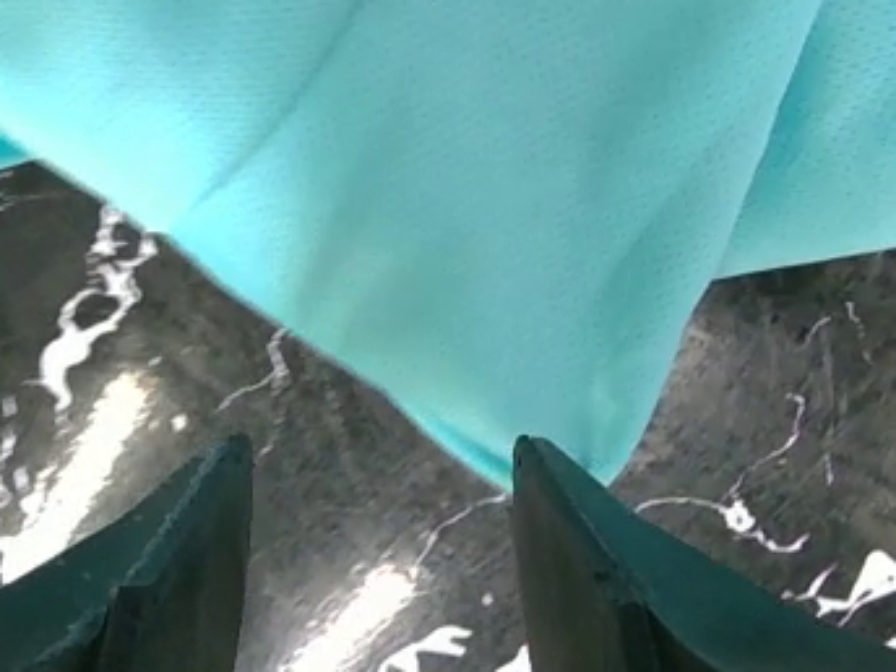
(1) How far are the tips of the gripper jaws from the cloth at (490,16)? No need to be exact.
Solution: Distance from the claw tips to the cloth is estimated at 64mm.
